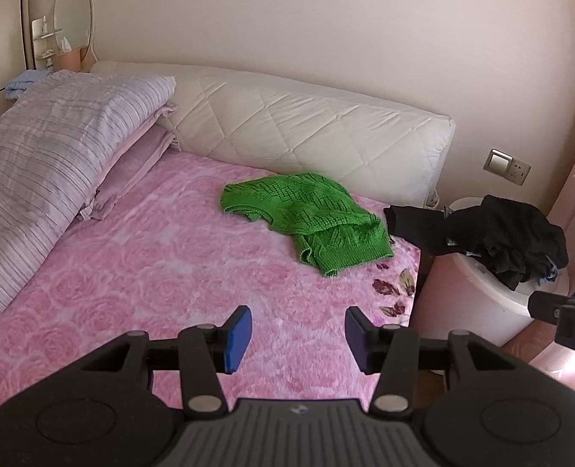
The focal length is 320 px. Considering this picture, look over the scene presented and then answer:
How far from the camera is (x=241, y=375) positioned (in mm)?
532

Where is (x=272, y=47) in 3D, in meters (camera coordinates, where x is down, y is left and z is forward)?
(-0.660, 0.059, 0.992)

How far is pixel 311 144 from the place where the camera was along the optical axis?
938 millimetres

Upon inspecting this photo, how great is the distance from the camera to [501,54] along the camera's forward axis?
28.54 inches

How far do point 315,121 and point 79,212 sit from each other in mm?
753

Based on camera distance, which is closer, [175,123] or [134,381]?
[134,381]

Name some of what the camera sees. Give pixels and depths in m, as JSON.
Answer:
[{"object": "pink rose-patterned blanket", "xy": [134, 271], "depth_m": 0.693}, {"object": "white round bin", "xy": [466, 308], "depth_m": 0.802}, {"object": "white quilted headboard cushion", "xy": [304, 130], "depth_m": 0.934}]

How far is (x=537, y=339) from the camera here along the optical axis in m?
0.81

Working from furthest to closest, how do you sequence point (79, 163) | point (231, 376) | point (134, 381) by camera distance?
1. point (79, 163)
2. point (231, 376)
3. point (134, 381)

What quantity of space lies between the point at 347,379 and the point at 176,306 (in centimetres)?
37.8

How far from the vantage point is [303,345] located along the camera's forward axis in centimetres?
58.5

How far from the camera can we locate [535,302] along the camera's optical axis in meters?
0.23

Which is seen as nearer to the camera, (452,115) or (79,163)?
(79,163)

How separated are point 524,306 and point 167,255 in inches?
36.58

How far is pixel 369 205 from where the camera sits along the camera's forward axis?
92.2 cm

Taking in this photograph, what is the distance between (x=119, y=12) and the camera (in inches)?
41.84

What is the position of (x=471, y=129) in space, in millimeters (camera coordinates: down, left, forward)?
(-361, -625, 917)

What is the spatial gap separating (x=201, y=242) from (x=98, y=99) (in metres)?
0.57
